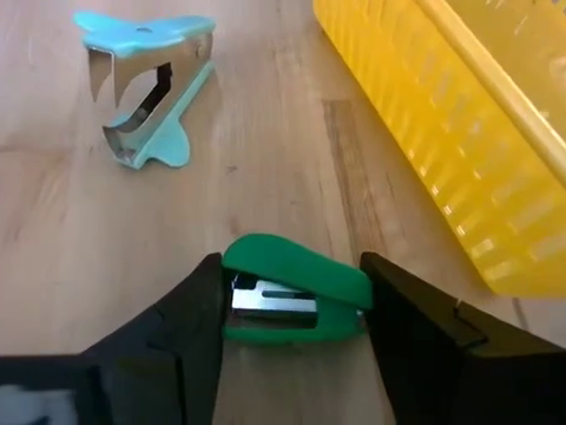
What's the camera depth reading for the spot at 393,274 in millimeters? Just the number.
96
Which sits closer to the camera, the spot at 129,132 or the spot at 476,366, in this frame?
spot at 476,366
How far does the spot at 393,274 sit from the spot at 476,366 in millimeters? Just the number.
36
